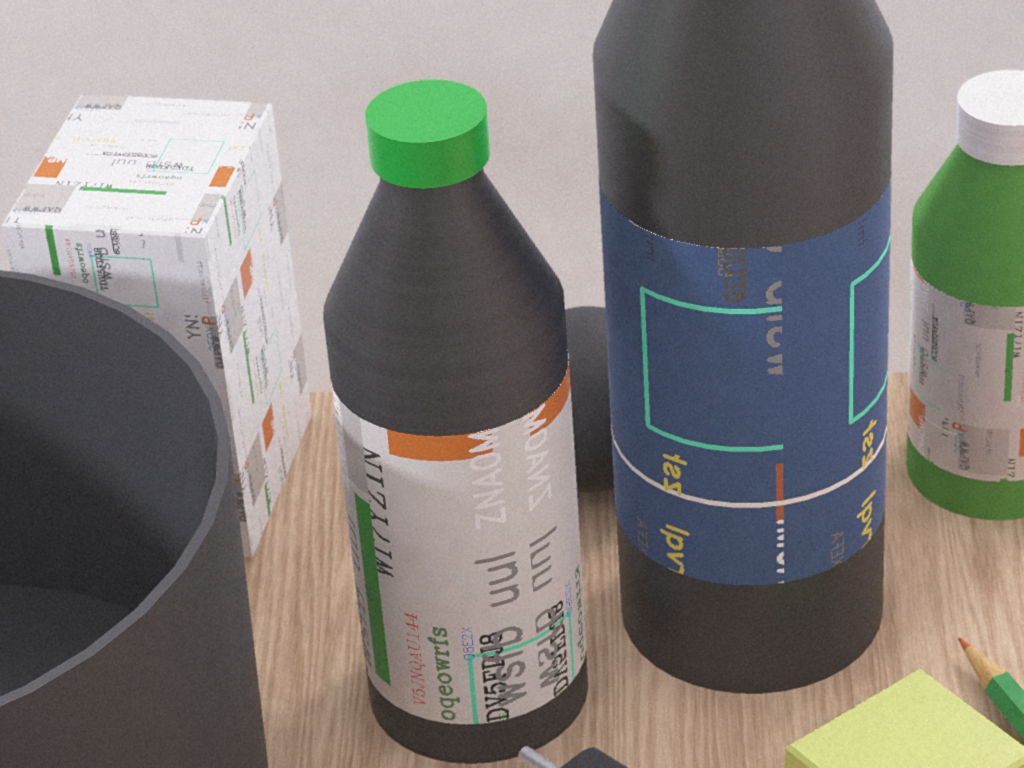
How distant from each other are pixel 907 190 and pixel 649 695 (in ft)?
1.24

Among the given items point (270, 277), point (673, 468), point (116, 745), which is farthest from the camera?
point (270, 277)

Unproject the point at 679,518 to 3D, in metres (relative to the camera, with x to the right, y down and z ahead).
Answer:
(0.045, 0.036, 0.780)

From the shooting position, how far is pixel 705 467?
2.508ft

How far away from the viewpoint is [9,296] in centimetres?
79.8

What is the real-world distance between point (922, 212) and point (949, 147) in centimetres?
30.0

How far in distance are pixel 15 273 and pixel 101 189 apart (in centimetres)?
4.3

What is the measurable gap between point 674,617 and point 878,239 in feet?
0.42

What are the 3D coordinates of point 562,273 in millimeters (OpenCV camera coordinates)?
(20, -44, 1160)

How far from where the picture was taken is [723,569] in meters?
0.78

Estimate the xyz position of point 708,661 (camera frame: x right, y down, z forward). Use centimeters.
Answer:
(5.5, 7.7, 80.6)

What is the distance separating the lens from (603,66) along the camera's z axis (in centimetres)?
72.1

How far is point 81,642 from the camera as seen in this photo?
838mm

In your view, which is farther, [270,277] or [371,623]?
[270,277]

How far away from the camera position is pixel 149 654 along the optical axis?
683mm

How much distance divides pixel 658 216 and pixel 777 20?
61 millimetres

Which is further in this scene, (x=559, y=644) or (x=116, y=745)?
(x=559, y=644)

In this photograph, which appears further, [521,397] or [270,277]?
[270,277]

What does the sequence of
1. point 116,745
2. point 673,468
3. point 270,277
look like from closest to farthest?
point 116,745
point 673,468
point 270,277

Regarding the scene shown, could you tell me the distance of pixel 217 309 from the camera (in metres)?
0.82

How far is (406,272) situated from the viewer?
712mm

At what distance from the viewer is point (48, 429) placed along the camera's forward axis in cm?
82.2

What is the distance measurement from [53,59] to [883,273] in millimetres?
458
